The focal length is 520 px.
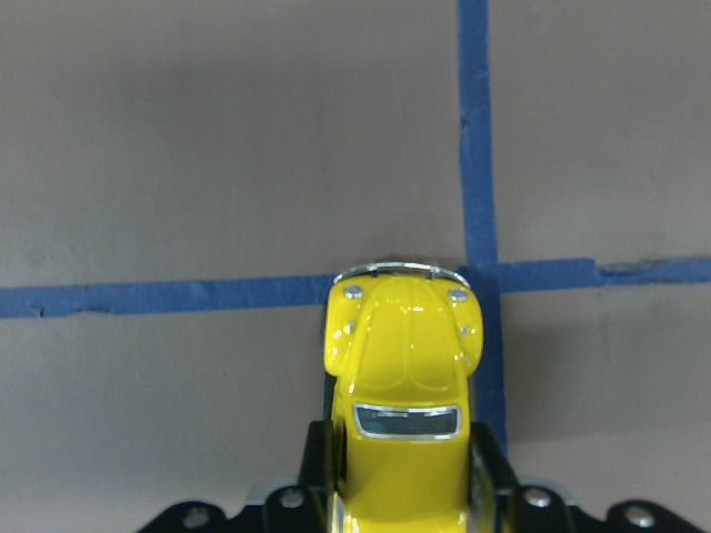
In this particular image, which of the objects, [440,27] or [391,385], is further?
[440,27]

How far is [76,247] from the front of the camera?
0.165 metres

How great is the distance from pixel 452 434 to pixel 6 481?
14.8cm

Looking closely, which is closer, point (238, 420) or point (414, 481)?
point (414, 481)

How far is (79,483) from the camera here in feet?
0.562

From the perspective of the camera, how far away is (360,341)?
145 millimetres

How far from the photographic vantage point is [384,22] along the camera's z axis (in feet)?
0.539

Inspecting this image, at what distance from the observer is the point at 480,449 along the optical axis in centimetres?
13.8

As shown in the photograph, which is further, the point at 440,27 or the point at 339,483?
the point at 440,27

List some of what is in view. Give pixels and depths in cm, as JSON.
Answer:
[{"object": "yellow beetle car", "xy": [407, 371], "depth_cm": 14.3}]

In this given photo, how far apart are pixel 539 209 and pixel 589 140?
2.8 cm

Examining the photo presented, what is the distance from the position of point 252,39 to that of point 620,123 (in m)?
0.123

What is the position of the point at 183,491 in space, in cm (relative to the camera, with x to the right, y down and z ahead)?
(-5.9, 7.5, 17.3)

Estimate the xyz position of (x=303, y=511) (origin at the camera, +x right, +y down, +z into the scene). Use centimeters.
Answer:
(-1.1, 5.1, 10.8)

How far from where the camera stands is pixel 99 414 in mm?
170

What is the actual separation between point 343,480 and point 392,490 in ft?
0.045

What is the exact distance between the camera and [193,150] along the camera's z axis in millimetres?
165

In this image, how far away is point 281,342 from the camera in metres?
0.171
